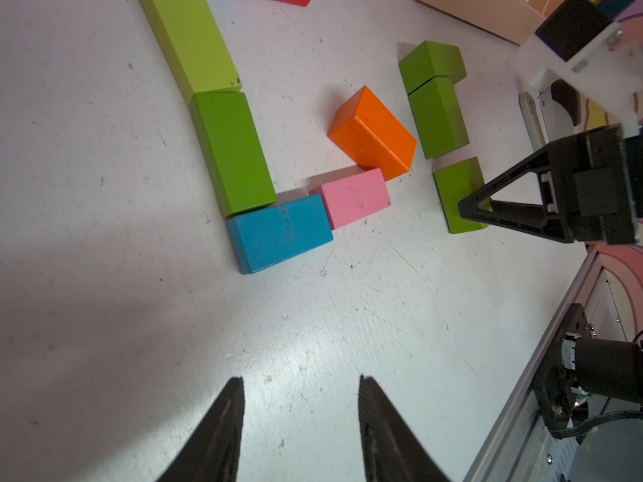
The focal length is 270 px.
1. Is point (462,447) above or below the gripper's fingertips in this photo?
Below.
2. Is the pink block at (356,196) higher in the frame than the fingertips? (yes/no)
Yes.
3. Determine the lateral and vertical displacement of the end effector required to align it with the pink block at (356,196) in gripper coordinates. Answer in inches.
1.5 inches to the right; 1.1 inches up.
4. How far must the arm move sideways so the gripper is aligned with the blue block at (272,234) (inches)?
0.6 inches to the left.
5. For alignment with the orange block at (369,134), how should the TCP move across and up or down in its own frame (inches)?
1.9 inches to the right; 2.5 inches up.
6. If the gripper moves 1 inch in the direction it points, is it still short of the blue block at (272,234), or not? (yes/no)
Yes.
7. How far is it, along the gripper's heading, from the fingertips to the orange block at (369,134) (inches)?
~5.2 inches.
